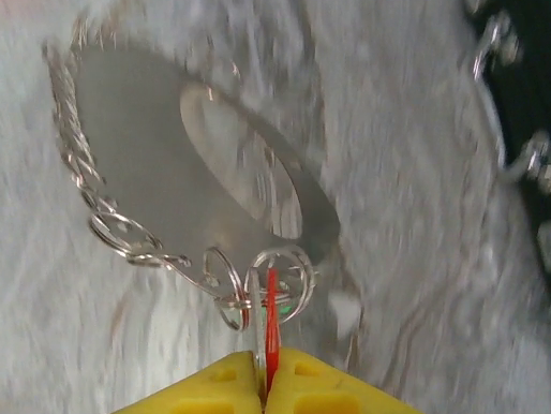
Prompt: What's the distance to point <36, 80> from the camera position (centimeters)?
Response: 21.1

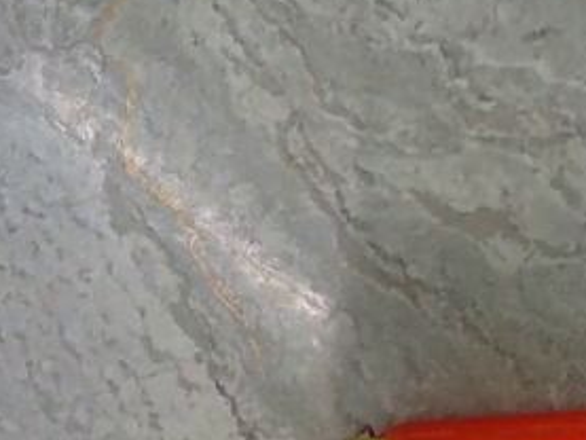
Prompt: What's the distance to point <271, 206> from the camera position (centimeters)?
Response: 10.9

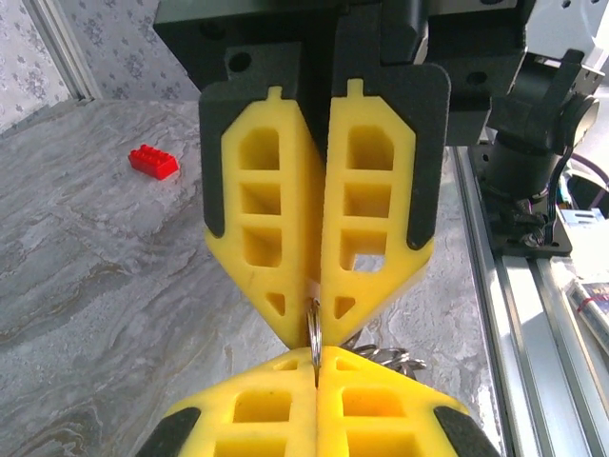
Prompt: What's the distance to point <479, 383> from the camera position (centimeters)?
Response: 26.4

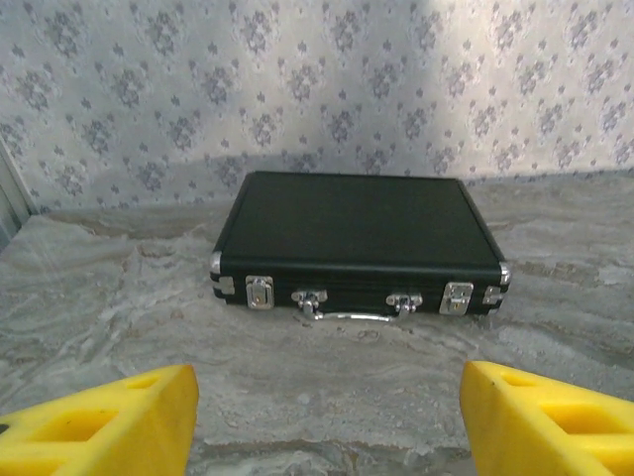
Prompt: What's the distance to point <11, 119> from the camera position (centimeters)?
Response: 51.6

